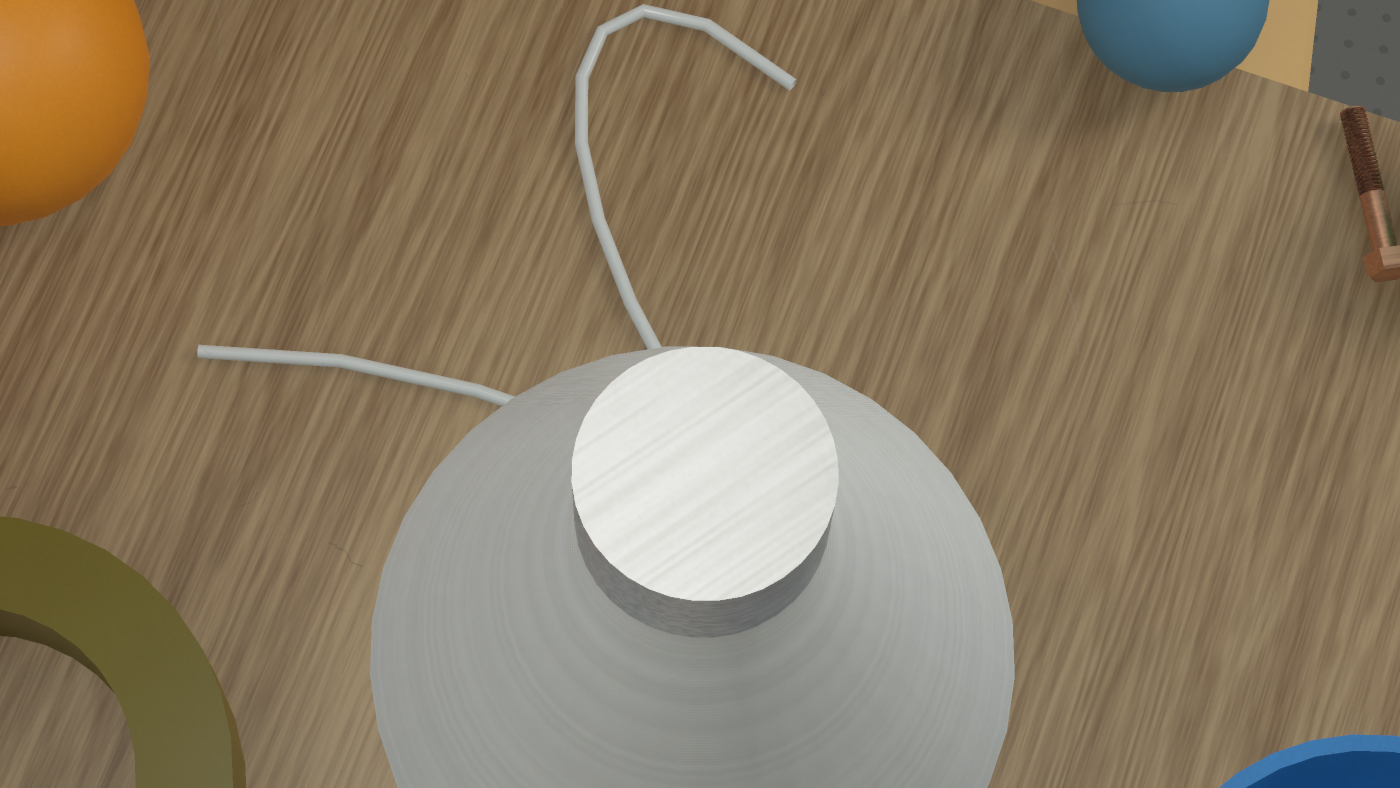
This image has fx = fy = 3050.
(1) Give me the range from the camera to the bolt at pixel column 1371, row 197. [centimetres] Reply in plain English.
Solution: It's about 68.6 cm away.
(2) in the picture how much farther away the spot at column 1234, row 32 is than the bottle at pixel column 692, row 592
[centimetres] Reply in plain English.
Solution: About 33.3 cm further away.
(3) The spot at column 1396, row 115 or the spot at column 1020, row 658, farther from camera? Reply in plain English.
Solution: Looks like the spot at column 1396, row 115.
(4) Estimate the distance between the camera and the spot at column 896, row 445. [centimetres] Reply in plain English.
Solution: About 41.3 cm from the camera.
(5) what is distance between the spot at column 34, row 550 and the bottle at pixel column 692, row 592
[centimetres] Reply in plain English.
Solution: It comes to 32.8 cm.
